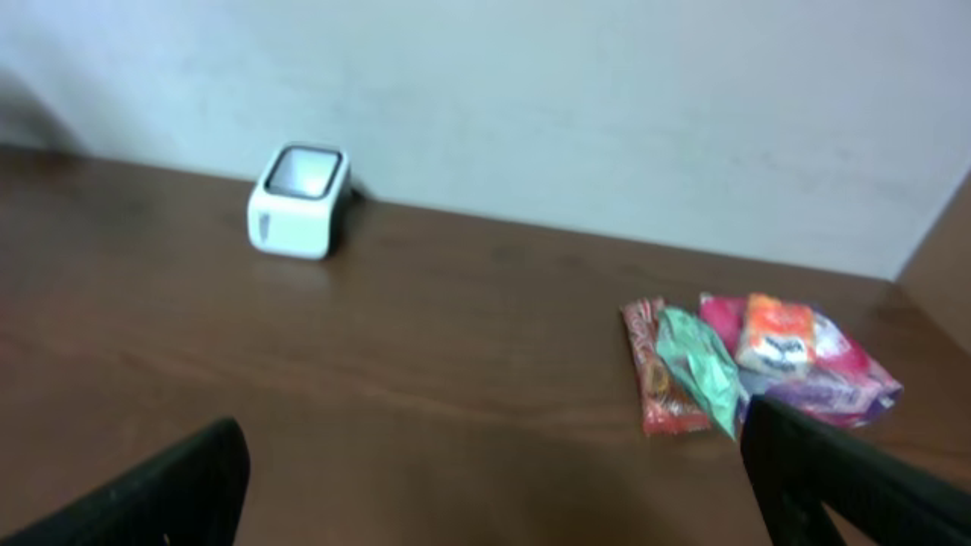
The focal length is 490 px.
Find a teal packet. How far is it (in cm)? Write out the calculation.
Location: (695, 357)
Edge pixels: (665, 310), (735, 416)
Apparent size = √((735 − 665)² + (416 − 310)²) = 127 px
Actual size ≈ 10.7 cm
Distance = focal length × actual size / apparent size = 490 × 10.7 / 127 = 41.3 cm
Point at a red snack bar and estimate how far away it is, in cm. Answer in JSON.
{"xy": [675, 416], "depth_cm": 39.9}
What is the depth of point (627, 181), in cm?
63.5
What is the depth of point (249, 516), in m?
0.307
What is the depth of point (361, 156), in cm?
64.9
